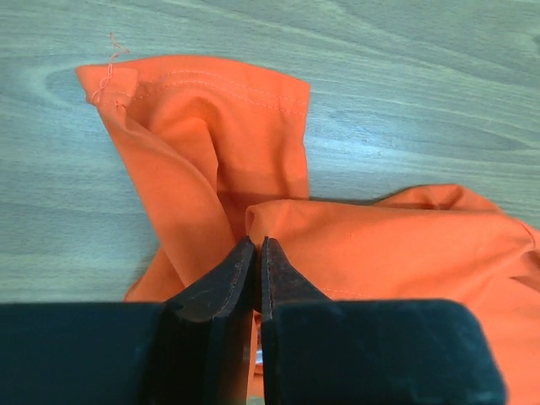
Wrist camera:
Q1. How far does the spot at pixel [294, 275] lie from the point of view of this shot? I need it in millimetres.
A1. 97

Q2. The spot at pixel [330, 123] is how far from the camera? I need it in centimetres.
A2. 20.0

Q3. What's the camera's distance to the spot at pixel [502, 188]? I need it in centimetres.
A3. 23.9

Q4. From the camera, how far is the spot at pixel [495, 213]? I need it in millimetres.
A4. 207

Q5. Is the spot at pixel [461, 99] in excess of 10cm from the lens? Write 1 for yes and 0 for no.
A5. 1

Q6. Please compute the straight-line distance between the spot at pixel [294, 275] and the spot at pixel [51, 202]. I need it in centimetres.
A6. 14.6

